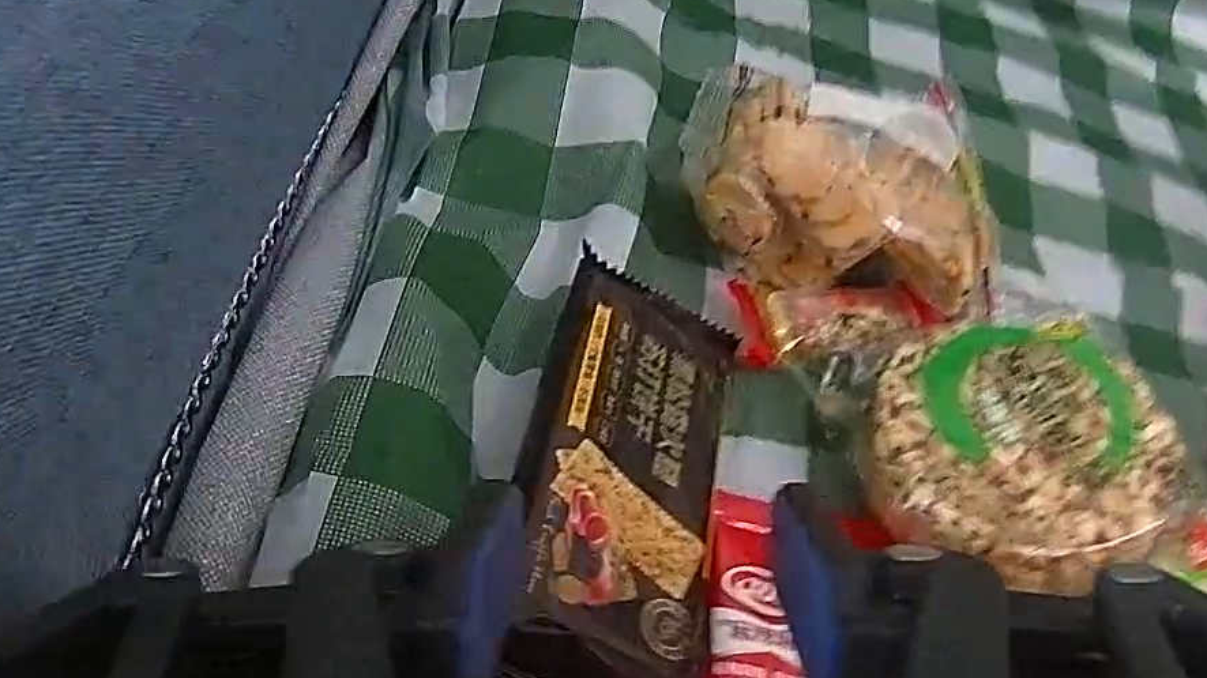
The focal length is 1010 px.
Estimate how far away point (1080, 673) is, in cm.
8.7
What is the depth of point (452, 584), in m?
0.096
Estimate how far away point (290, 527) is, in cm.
18.0
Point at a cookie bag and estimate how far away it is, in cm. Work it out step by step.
Position in the image: (818, 184)
Endpoints: (682, 176), (985, 203)
Size in the image = √((985 - 682)² + (203 - 176)²) = 304 px
True size ≈ 9.0 cm
Distance from the camera = focal length · true size / size in the image = 1010 · 9.0 / 304 = 29.9 cm
